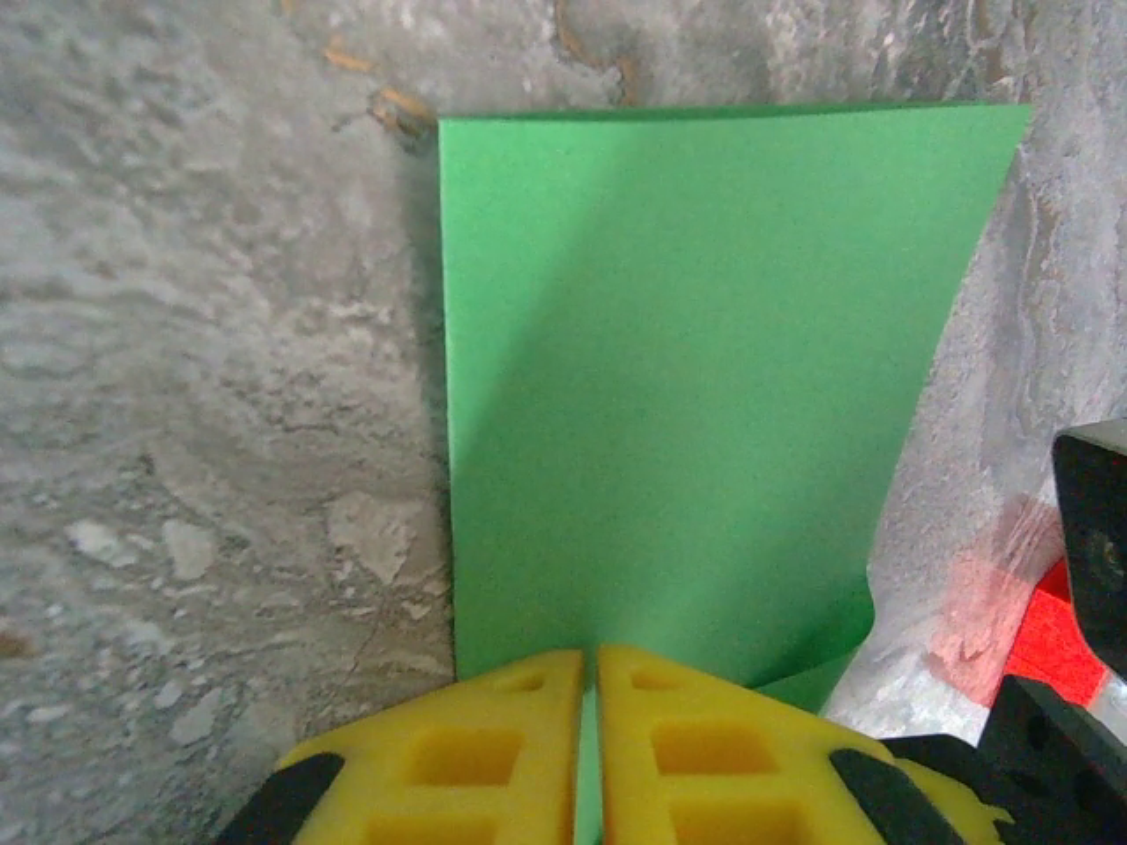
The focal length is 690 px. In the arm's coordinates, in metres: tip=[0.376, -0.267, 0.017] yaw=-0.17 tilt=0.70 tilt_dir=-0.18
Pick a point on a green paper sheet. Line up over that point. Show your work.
Green paper sheet: pixel (705, 388)
Spot straight below the gripper: (577, 679)
Gap right in the image ≈ 0.018 m
Gap up in the image ≈ 0.039 m
Image right, in the arm's axes = (cos(yaw), sin(yaw)) = (cos(-0.17), sin(-0.17)) = (0.986, -0.169)
Image up, in the arm's axes = (-sin(yaw), cos(yaw)) = (0.169, 0.986)
Move = gap right × image right + gap up × image up = 0.018 × (0.986, -0.169) + 0.039 × (0.169, 0.986) = (0.024, 0.035) m
Target = tip + move = (0.376, -0.267) + (0.024, 0.035) = (0.400, -0.232) m
Distance to move = √(0.024² + 0.035²) = 0.042 m
Already lined up (within 0.02 m)? 0.042 ≥ 0.02, so no
